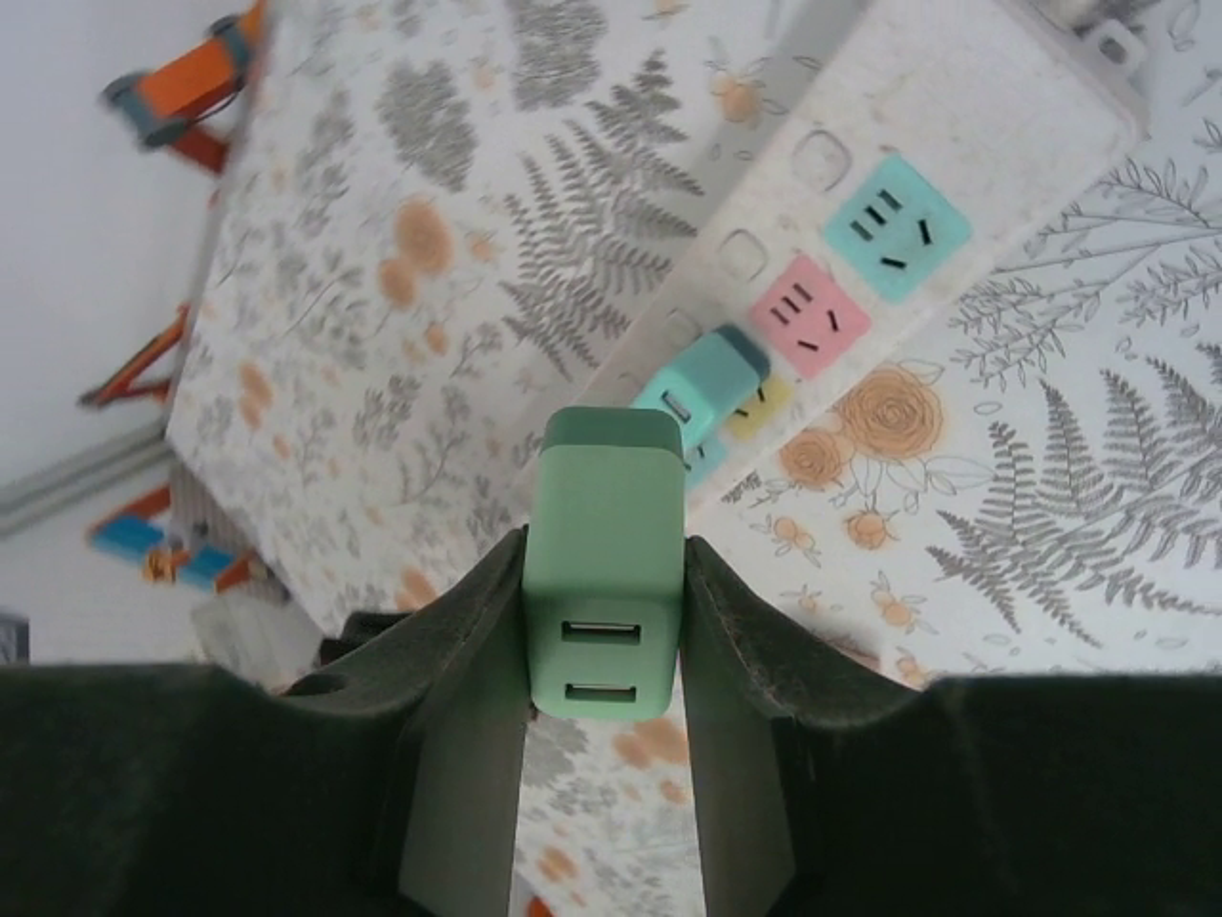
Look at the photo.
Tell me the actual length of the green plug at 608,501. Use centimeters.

5.7 centimeters

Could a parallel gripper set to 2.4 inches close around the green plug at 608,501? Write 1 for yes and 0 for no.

1

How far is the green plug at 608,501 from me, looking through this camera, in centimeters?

12.8 centimeters

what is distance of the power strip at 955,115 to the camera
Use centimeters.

20.5 centimeters

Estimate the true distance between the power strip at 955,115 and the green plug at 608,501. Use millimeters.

159 millimeters

